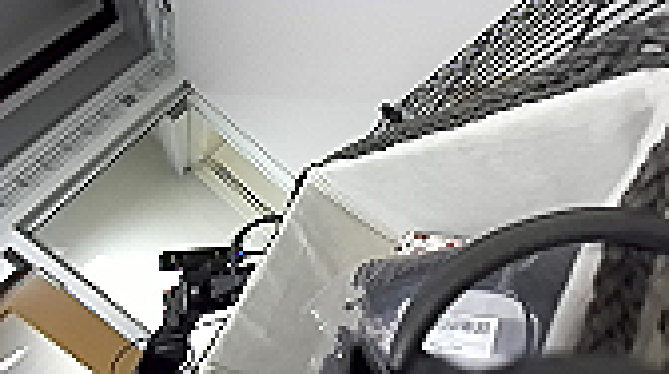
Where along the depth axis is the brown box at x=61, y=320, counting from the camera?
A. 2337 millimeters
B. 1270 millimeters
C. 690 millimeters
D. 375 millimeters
B

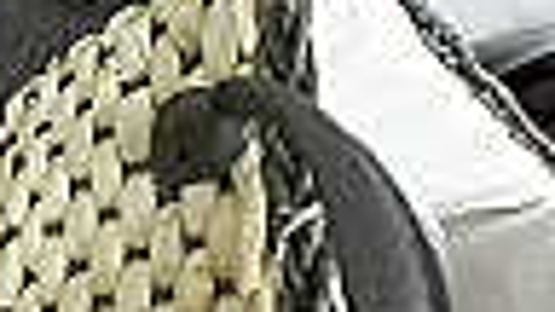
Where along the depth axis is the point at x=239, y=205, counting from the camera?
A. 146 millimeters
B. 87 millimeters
A

